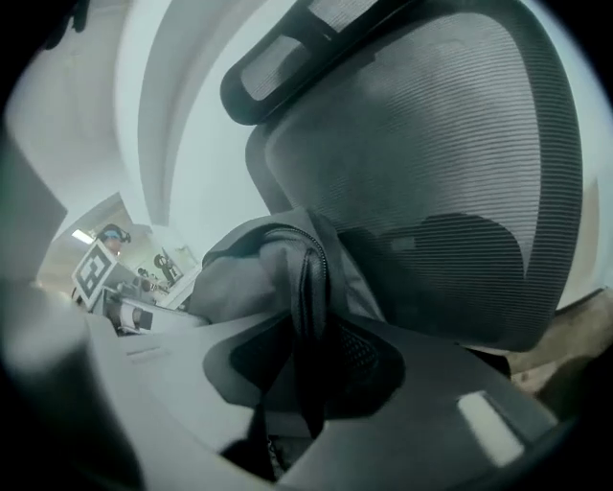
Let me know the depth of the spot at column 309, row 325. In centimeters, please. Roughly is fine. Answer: 9
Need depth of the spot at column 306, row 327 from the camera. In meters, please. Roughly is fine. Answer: 0.09
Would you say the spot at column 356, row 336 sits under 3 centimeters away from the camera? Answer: nope
